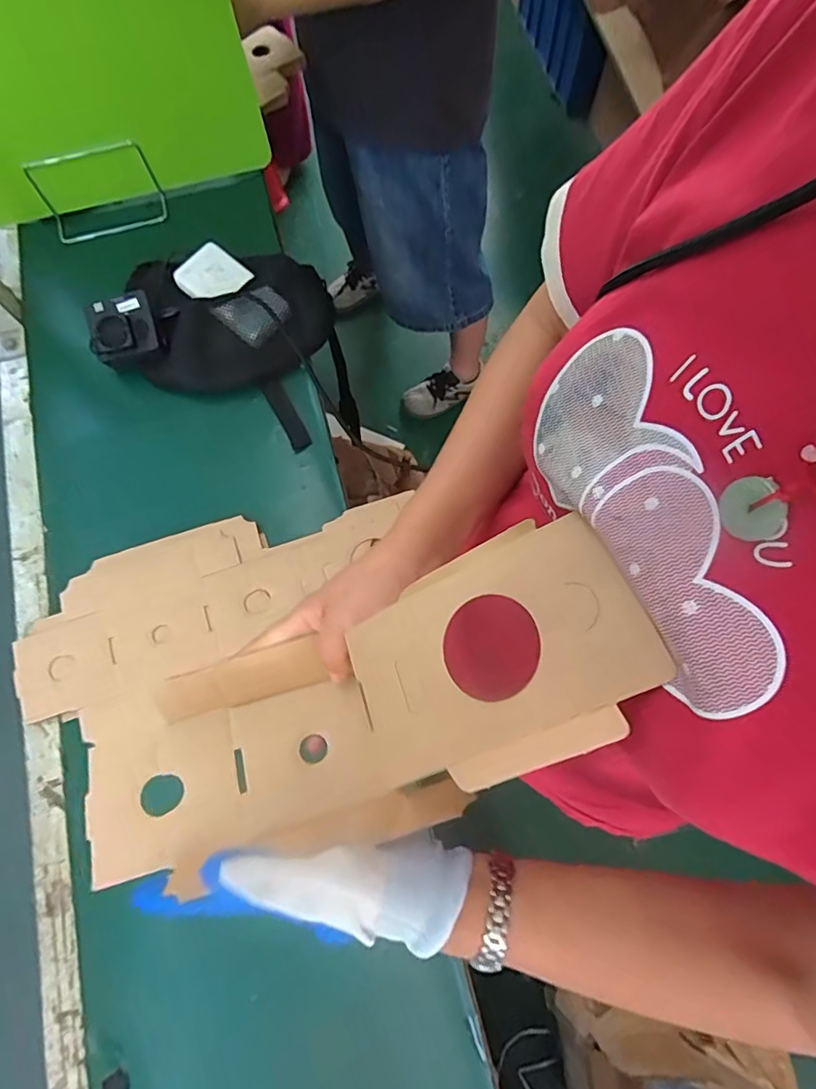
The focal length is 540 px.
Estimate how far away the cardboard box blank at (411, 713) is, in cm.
32.1
